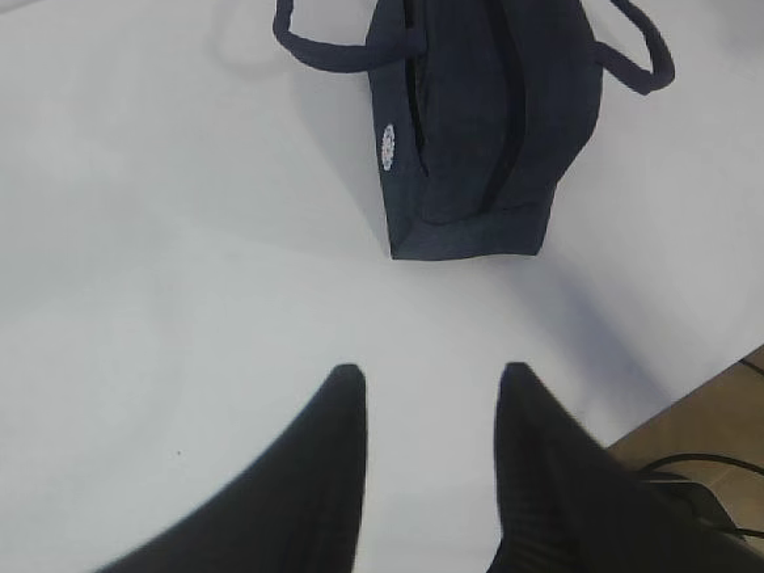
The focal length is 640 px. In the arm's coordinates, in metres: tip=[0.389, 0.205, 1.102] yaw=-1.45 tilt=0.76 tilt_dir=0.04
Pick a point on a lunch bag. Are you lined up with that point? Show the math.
Lunch bag: pixel (485, 118)
Going straight down, the gripper lands at: (382, 479)
Gap right in the image ≈ 0.047 m
Gap up in the image ≈ 0.183 m
Image right, in the arm's axes = (cos(yaw), sin(yaw)) = (cos(-1.45), sin(-1.45)) = (0.121, -0.993)
Image up, in the arm's axes = (-sin(yaw), cos(yaw)) = (0.993, 0.121)
Move = gap right × image right + gap up × image up = 0.047 × (0.121, -0.993) + 0.183 × (0.993, 0.121) = (0.187, -0.025) m
New position = tip + move = (0.389, 0.205) + (0.187, -0.025) = (0.576, 0.180) m
Distance to move = √(0.187² + (-0.025)²) = 0.189 m
Lined up (within 0.02 m)? 0.189 ≥ 0.02, so no
